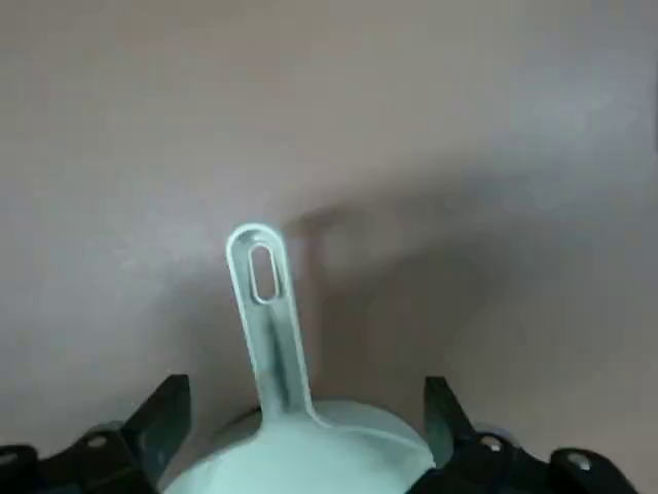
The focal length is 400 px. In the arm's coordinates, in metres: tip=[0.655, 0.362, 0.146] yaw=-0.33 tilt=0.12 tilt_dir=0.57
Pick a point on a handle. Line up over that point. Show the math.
Handle: at (270, 324)
Spot straight below the gripper: (309, 314)
Offset right in the picture ≈ -0.023 m
Offset up in the picture ≈ 0.007 m, ignoring height (the point only appears below the landing spot because of the viewpoint)
Picture right, in the arm's axes = (cos(yaw), sin(yaw)) = (cos(-0.33), sin(-0.33)) = (0.946, -0.324)
Picture up, in the arm's axes = (-sin(yaw), cos(yaw)) = (0.324, 0.946)
Move = offset right · picture right + offset up · picture up = -0.023 · (0.946, -0.324) + 0.007 · (0.324, 0.946) = (-0.019, 0.014) m
Goal = tip + move = (0.655, 0.362) + (-0.019, 0.014) = (0.636, 0.376) m
Distance to move = √((-0.019)² + 0.014²) = 0.024 m
Already lined up (within 0.02 m)? 0.024 ≥ 0.02, so no
